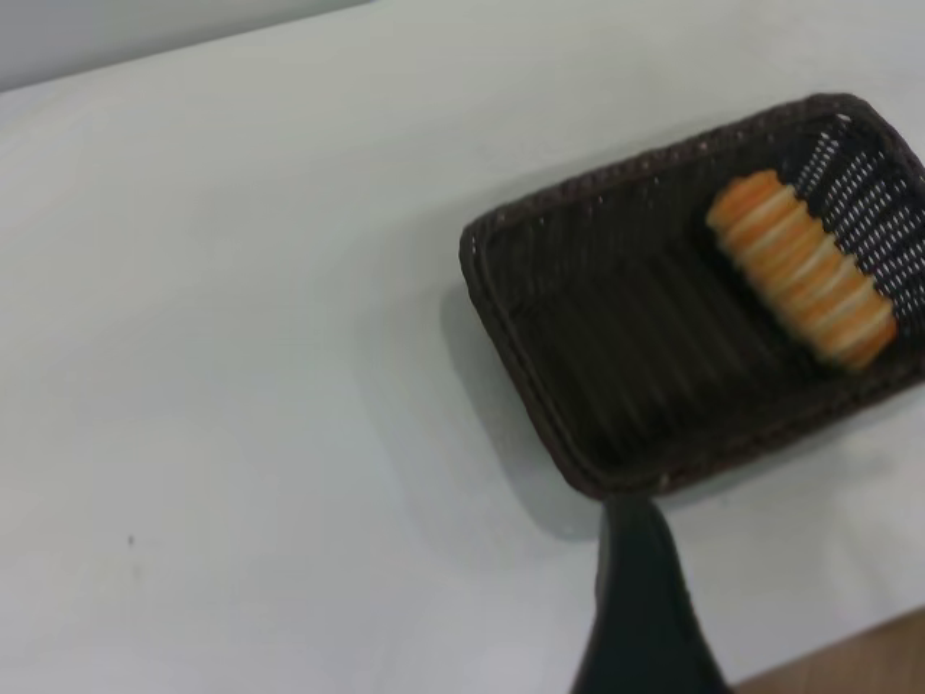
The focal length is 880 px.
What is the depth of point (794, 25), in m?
0.739
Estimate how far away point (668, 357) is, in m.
0.598
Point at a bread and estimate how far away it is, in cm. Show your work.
Position in the image: (802, 266)
Edges: (727, 188), (876, 355)
Span in pixels = √((876 - 727)² + (355 - 188)²) = 224 px
Actual span ≈ 14.5 cm
Depth = focal length × actual span / span in pixels = 880 × 14.5 / 224 = 57.0 cm
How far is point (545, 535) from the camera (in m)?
0.558
